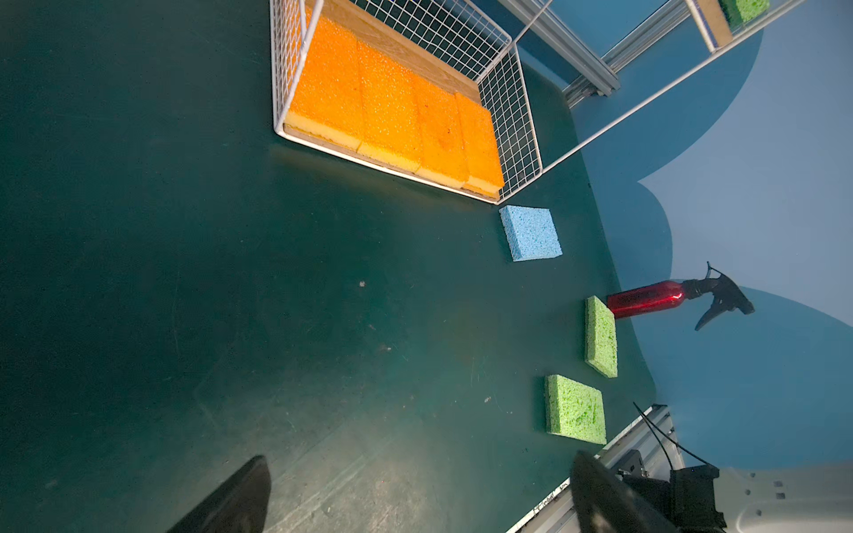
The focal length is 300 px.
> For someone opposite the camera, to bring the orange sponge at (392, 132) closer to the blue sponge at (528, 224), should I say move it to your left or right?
left
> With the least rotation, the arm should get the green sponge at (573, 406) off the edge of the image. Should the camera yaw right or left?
left
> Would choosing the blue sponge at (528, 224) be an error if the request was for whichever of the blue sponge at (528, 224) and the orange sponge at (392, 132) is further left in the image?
yes
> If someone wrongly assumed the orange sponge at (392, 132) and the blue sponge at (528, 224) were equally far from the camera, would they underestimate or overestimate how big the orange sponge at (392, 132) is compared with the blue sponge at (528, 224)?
overestimate
